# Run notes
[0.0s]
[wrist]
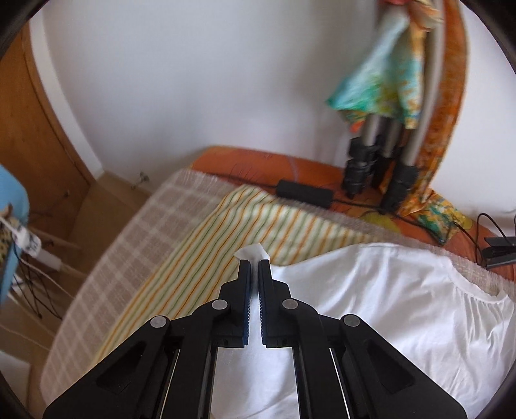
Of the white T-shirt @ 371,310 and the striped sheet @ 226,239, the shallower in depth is the white T-shirt.
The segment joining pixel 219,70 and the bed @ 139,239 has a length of 25 centimetres.
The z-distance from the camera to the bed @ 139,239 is 23 centimetres.
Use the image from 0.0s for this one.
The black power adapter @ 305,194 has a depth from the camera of 22 centimetres.
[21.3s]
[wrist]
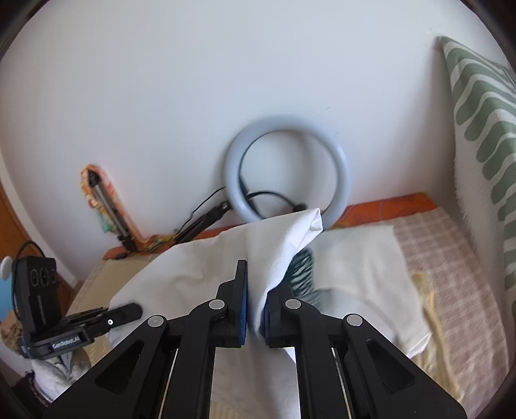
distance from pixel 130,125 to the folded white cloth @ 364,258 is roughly 54 centimetres
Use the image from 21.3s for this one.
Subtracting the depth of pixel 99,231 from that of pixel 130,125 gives -28 centimetres.
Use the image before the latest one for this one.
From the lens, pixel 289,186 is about 23 centimetres away.
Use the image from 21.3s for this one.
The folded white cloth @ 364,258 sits 24 centimetres from the camera.
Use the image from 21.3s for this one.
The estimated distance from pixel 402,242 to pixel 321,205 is 20 centimetres.
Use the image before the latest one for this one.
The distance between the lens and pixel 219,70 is 22 centimetres.
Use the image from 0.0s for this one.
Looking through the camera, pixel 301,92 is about 20 centimetres away.
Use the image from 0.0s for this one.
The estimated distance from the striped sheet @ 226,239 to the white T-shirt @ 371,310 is 15 centimetres.
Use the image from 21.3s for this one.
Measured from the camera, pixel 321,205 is 42 centimetres away.
